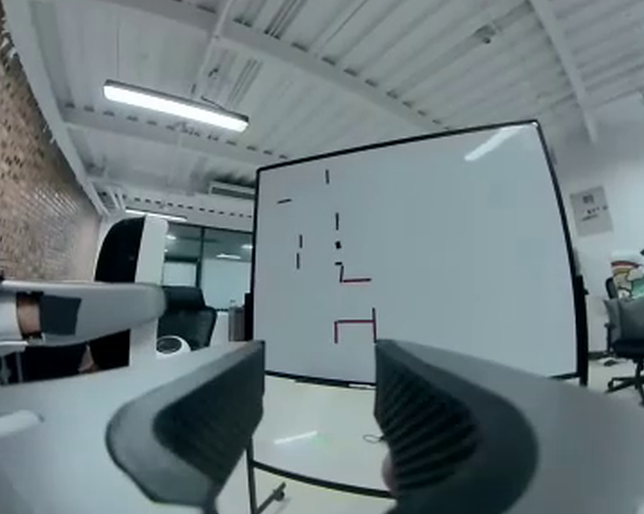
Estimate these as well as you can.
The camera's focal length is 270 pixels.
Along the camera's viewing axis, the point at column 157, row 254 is 0.18 metres out.
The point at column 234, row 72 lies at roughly 1.92 metres from the camera.
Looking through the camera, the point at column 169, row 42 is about 1.49 metres away.
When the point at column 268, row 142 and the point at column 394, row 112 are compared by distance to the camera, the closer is the point at column 394, row 112.
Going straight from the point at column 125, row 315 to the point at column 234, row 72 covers 2.48 metres.
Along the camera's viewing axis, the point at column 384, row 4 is 1.30 metres out.
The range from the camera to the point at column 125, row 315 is 0.13 metres.
